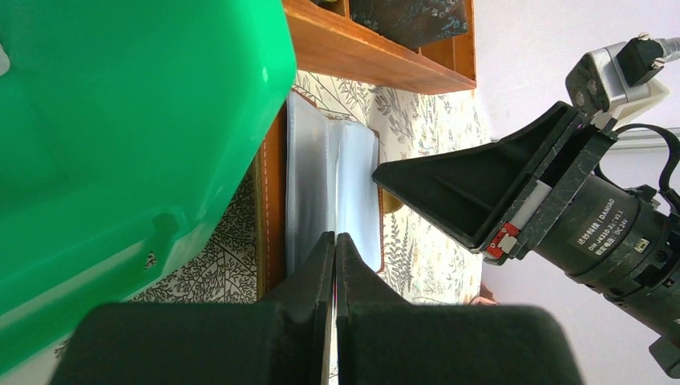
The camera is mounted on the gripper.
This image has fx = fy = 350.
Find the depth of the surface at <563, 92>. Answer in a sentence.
The camera sees the surface at <563, 92> at a depth of 58.3 centimeters.
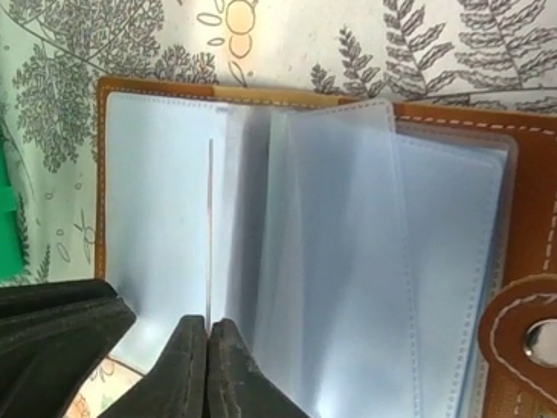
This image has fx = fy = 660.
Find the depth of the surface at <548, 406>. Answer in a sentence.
The camera sees the surface at <548, 406> at a depth of 12.7 centimeters.
